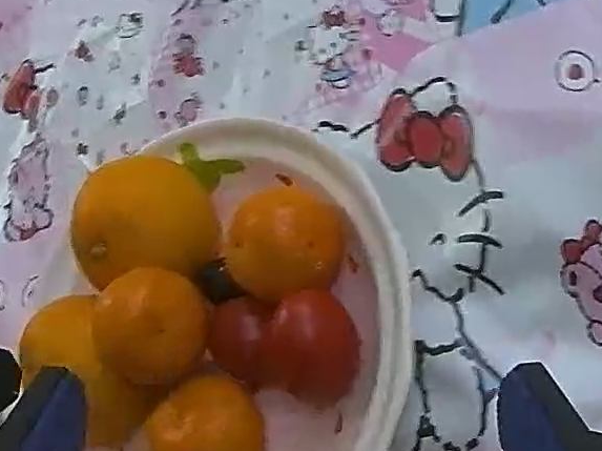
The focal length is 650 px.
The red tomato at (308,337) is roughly 33 mm across.
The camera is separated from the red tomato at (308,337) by 211 mm.
